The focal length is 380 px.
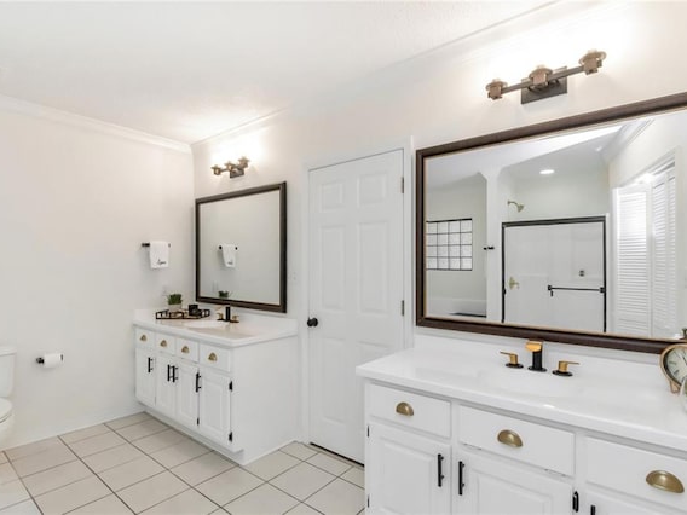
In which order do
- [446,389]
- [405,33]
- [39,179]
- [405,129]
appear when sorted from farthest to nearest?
[39,179]
[405,129]
[405,33]
[446,389]

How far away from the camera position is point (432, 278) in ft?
7.24

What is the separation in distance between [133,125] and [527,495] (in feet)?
12.2

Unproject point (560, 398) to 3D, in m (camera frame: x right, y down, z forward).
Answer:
(0.80, 0.52, 1.38)

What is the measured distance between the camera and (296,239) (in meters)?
2.94

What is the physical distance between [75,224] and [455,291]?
9.87ft

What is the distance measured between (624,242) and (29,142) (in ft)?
12.8

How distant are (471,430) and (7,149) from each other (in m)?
3.54

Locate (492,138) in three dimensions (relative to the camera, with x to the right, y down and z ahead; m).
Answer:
(0.78, -0.62, 1.98)

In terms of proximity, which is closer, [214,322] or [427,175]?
[427,175]

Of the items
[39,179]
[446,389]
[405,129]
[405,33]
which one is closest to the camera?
[446,389]

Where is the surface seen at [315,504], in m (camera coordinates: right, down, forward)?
(-0.15, 1.36, 2.11)

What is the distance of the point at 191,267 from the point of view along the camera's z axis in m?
3.90

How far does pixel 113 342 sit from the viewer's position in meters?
3.37

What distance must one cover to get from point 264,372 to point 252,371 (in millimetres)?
104

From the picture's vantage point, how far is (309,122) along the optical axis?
2.86 m

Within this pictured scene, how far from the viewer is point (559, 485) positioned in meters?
1.28

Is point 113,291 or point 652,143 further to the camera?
point 113,291

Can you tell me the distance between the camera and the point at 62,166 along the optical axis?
3100 mm

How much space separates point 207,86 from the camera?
8.51 feet

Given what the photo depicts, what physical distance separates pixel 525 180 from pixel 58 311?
11.3 ft

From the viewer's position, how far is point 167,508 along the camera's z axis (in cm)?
210
